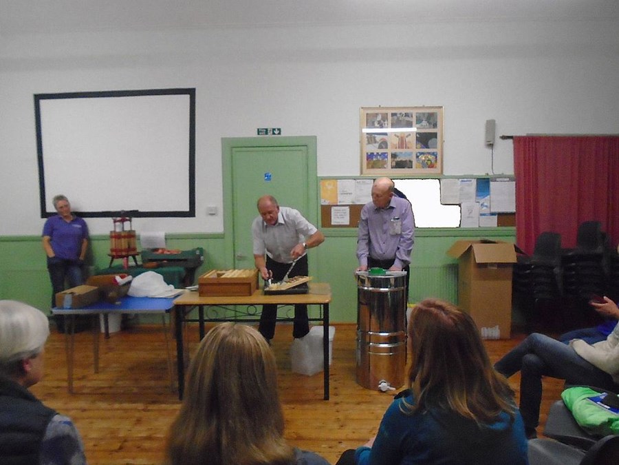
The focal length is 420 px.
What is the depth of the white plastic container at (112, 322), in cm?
485.9
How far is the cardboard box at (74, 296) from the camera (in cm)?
315.2
